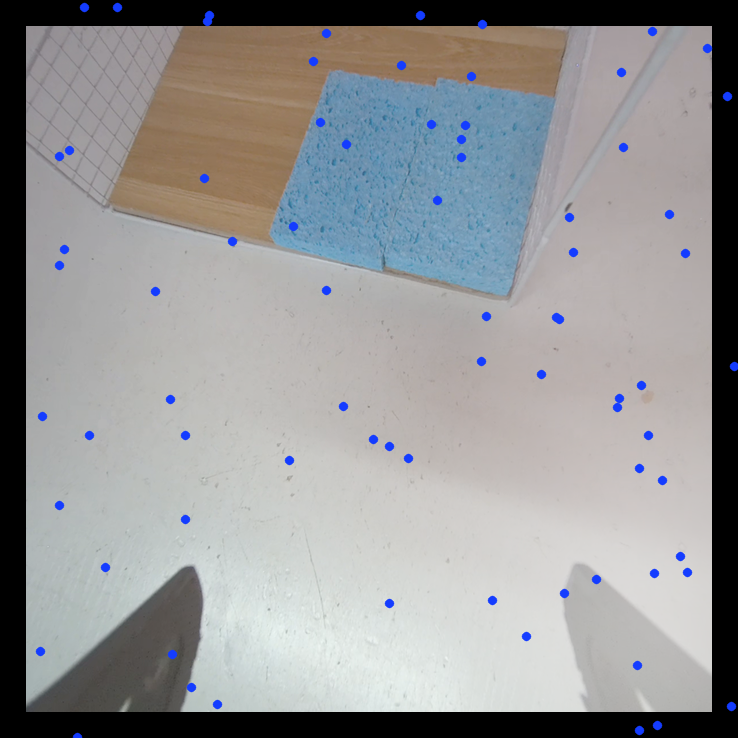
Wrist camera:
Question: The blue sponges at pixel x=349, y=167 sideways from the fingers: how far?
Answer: left by 14 millimetres

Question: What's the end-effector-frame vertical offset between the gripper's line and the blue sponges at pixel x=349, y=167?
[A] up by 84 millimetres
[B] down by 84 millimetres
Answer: A

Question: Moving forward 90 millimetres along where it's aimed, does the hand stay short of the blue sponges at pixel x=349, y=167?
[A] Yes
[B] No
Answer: A

